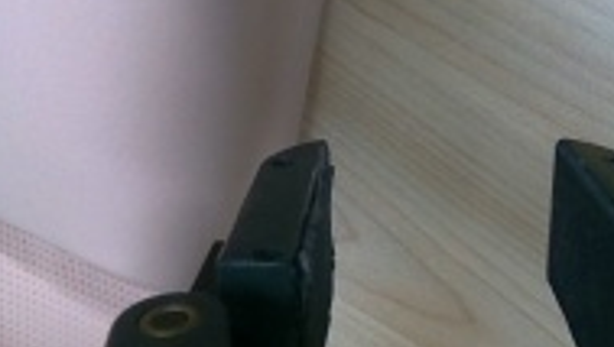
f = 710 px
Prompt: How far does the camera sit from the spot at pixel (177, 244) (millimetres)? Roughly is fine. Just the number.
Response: 151

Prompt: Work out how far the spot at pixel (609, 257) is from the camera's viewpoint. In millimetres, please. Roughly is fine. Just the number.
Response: 80

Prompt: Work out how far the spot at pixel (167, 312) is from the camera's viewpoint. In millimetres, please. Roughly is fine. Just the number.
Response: 74

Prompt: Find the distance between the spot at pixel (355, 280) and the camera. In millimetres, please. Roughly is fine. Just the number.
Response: 198

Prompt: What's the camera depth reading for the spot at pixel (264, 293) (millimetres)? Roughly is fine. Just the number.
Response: 74

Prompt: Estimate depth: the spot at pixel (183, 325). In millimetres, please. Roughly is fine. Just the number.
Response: 71

